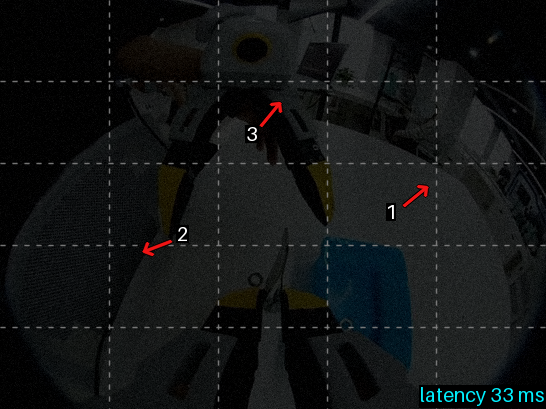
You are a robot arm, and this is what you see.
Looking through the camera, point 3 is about 13.9 cm away.
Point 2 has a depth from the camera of 22.9 cm.
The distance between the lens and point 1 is 43.0 cm.
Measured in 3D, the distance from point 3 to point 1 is 57.0 cm.
